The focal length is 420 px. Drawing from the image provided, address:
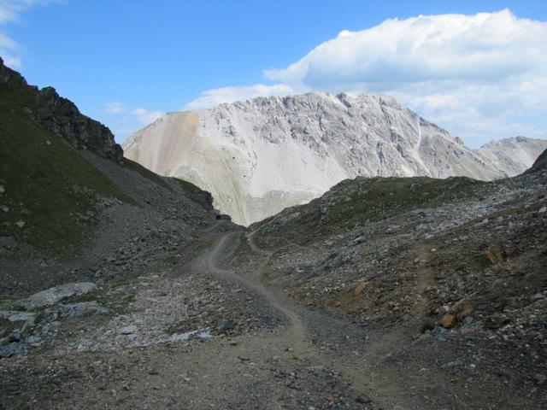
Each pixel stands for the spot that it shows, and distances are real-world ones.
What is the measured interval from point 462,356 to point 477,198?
29975mm

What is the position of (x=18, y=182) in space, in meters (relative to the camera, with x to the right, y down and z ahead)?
(-32.58, -2.89, 53.97)

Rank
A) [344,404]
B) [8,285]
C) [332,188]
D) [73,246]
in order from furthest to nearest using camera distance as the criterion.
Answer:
[332,188], [73,246], [8,285], [344,404]

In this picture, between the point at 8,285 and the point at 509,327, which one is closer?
the point at 509,327

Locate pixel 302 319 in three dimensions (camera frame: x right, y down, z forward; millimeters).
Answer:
(1691, 6543, 24234)

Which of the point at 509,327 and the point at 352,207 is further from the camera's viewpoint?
the point at 352,207

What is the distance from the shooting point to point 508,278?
18781mm

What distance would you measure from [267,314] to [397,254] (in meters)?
9.81

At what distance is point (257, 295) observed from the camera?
2989 cm

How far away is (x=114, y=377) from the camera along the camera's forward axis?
1545cm

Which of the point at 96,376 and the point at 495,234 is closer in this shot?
the point at 96,376

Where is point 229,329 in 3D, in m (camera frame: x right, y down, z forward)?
(-2.36, 6.66, 22.62)

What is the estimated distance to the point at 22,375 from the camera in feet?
50.2

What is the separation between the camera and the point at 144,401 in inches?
534

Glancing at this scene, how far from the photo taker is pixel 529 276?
18.0m

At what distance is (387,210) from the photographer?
45.7 metres

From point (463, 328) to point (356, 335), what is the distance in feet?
17.9

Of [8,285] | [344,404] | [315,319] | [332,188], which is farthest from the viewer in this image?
[332,188]

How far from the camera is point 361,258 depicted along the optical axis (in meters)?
30.7

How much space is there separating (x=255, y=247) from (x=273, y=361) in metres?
34.2

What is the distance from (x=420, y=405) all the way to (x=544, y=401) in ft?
11.3

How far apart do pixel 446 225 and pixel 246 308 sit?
17641 mm

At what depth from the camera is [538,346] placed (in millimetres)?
13828
